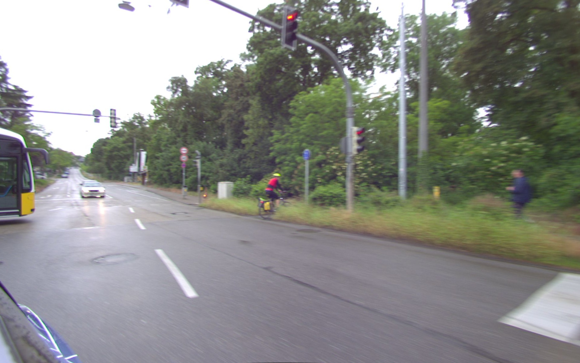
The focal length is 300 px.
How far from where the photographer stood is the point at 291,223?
10429 mm

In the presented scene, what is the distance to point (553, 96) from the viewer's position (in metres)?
12.9

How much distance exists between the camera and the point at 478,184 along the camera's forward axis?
1435 cm

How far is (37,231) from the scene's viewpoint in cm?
815

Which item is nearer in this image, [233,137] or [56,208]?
[56,208]

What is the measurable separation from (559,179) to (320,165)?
11.3 m

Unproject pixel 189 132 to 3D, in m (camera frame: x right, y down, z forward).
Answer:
(-12.80, -6.25, 40.38)

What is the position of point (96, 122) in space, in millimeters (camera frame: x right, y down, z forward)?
(-12423, -3691, 19795)

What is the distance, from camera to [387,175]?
17530 mm

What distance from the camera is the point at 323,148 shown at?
1946 cm

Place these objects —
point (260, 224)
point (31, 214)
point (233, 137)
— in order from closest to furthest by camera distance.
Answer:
point (260, 224) < point (31, 214) < point (233, 137)

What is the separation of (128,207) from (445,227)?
14.7 meters

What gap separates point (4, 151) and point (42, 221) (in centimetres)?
249

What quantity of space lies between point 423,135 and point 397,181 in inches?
120

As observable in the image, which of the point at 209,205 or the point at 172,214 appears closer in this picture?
the point at 172,214

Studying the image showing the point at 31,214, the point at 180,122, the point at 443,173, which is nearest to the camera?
the point at 31,214

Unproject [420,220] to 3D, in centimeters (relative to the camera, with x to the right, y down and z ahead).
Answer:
(330, 95, 733)

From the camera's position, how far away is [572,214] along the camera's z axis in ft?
33.0

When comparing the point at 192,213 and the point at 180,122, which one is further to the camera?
the point at 180,122

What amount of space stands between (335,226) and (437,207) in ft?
9.61

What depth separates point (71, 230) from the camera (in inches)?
330

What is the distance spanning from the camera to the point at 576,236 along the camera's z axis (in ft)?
17.2

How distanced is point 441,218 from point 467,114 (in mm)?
37318
